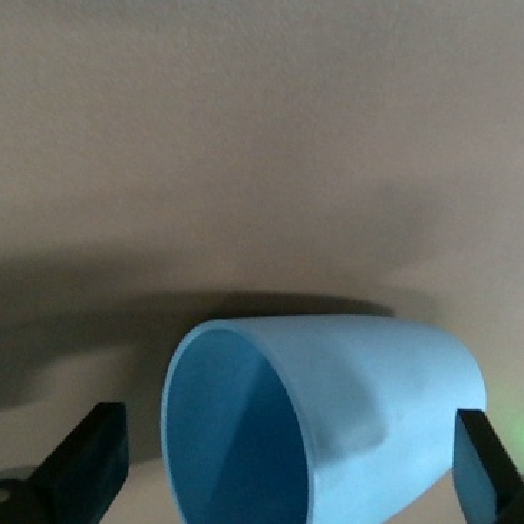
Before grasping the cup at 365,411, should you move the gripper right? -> yes
